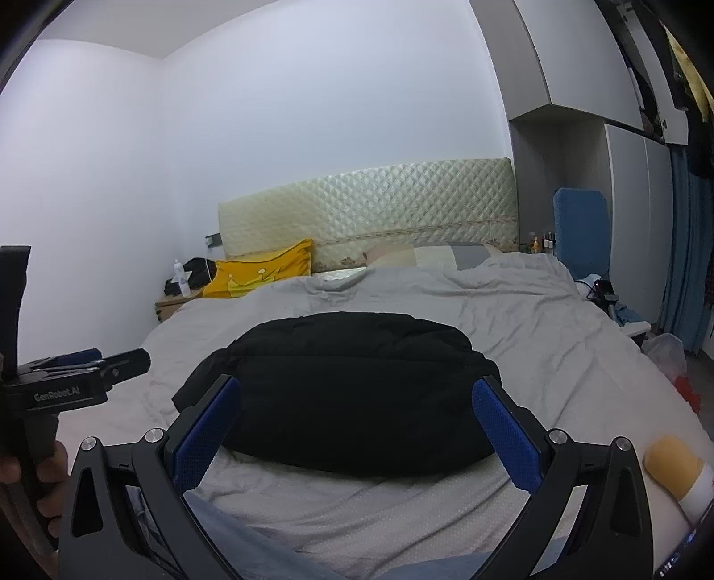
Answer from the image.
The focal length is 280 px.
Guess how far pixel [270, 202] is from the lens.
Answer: Roughly 1.44 m from the viewpoint.
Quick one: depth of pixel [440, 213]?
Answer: Depth: 1.33 m.
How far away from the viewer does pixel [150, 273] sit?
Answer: Estimated at 1.42 m.
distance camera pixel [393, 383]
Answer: Approximately 0.37 m.
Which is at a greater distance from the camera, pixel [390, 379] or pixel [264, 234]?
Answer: Pixel [264, 234], by depth.
